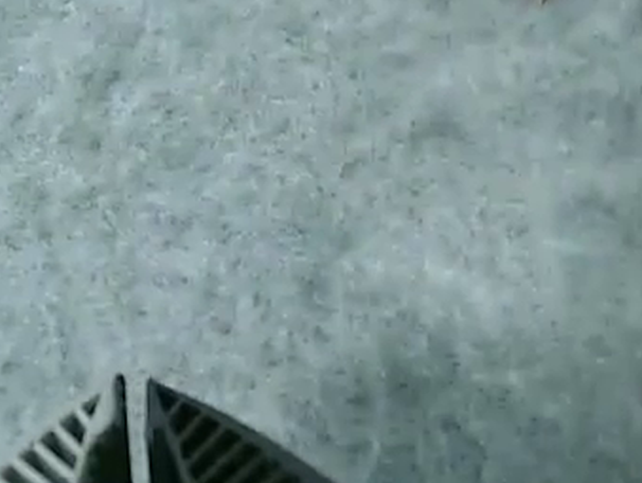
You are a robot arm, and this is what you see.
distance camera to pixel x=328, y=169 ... 20.6 centimetres
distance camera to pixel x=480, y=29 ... 21.2 centimetres
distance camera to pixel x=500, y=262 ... 18.9 centimetres
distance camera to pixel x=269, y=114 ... 21.5 centimetres
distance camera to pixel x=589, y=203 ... 19.1 centimetres
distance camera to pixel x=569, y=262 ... 18.7 centimetres
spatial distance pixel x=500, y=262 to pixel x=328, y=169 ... 4.6 centimetres
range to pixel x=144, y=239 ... 20.9 centimetres
